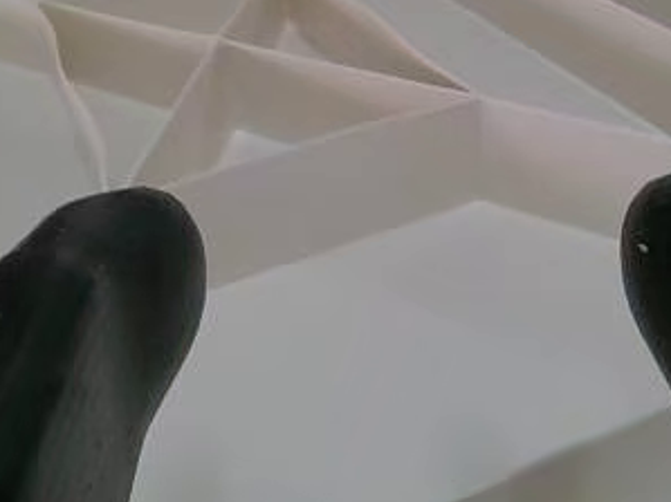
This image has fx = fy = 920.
Q: What is the Euclidean distance between the point at [438, 23] and the point at [595, 86]?
(1) 3.0 inches (2) 1.6 inches
A: (1) 3.0 inches
Q: Now find how far the point at [270, 126] is from the point at [474, 245].
(1) 8.8 inches (2) 3.0 inches (3) 5.1 inches
A: (2) 3.0 inches
Q: From where this photo was taken, how far away is the point at [270, 126]?
(1) 17.4 inches (2) 29.5 inches (3) 10.2 inches (4) 6.0 inches
A: (3) 10.2 inches
